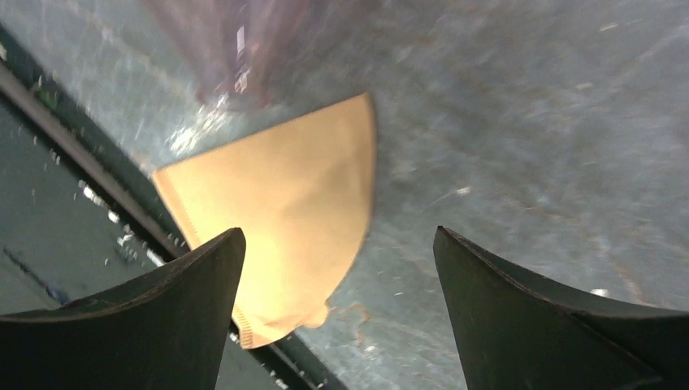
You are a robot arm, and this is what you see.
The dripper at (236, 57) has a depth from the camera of 6.5 inches.
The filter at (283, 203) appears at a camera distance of 7.2 inches.
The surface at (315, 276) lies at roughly 7.6 inches from the camera.
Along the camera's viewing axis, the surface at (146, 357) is 3.0 inches out.
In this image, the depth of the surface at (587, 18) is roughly 6.1 inches.
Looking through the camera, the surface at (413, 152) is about 6.9 inches away.
